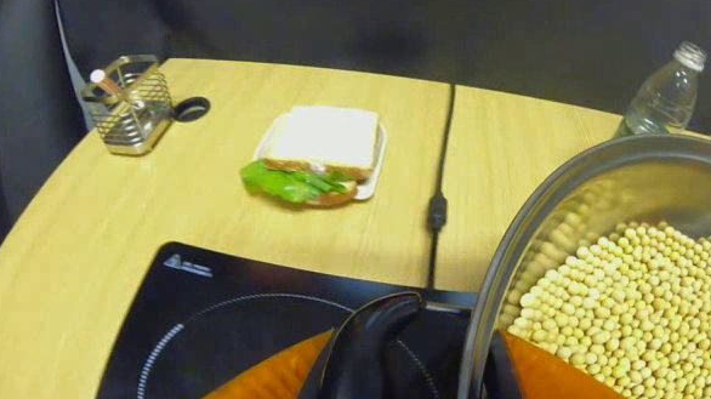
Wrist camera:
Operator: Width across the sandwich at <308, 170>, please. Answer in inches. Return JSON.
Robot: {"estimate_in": 4.5}
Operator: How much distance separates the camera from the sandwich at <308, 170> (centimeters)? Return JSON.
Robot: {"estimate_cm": 36.4}
